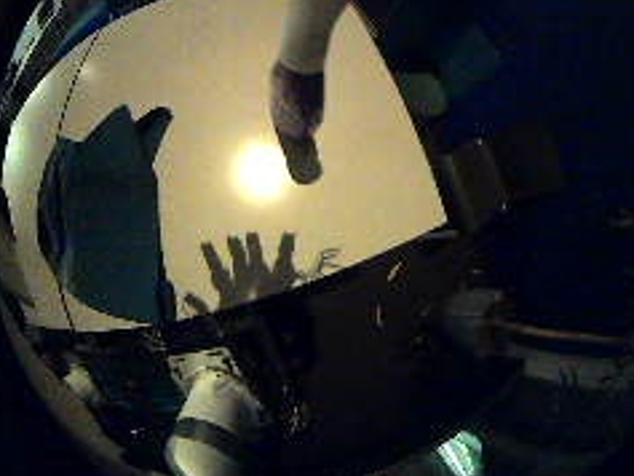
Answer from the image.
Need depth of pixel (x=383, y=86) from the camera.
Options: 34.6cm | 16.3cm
34.6cm
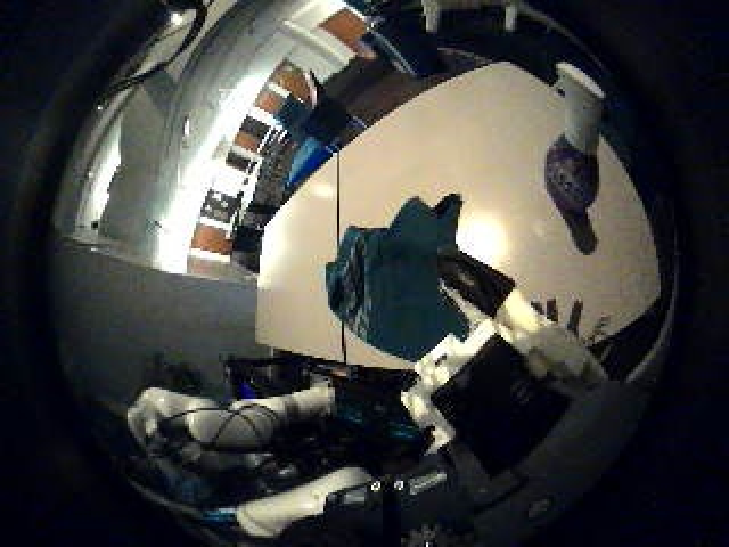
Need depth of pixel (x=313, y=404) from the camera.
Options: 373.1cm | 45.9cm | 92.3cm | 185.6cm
45.9cm
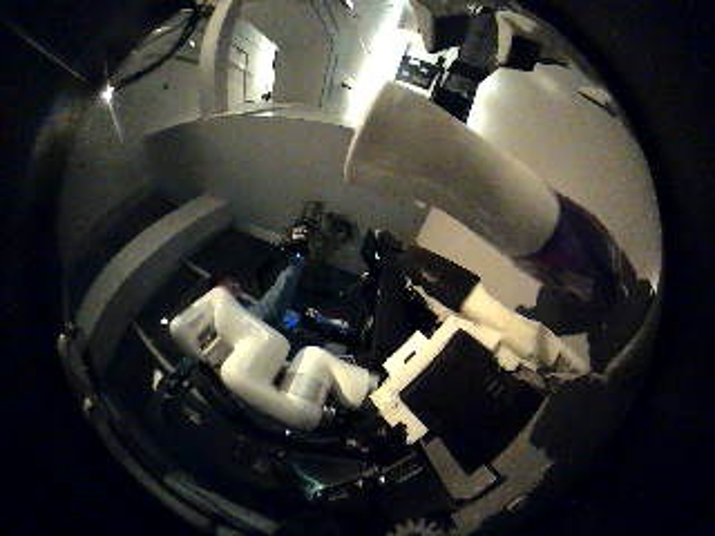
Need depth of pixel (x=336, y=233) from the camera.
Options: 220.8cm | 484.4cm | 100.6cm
220.8cm
